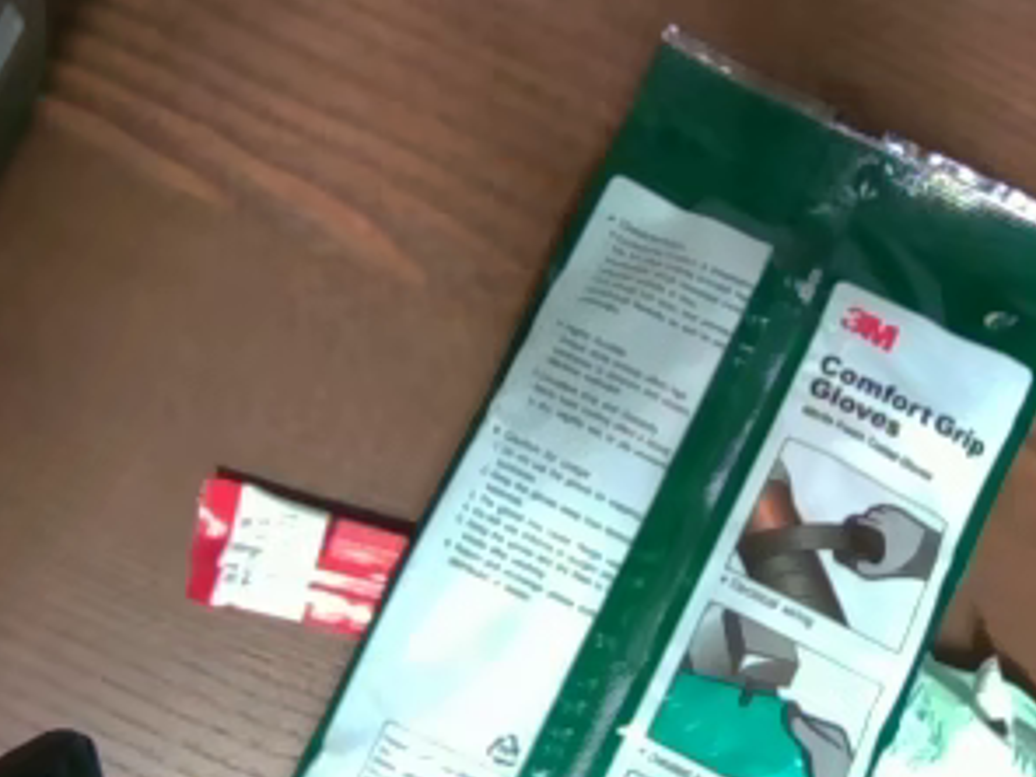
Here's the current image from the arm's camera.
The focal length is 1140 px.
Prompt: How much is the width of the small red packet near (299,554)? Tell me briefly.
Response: About 3.2 cm across.

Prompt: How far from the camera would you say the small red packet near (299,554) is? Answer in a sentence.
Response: The small red packet near (299,554) sits about 30.4 cm away.

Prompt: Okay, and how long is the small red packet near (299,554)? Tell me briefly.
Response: 5.3 cm, roughly.

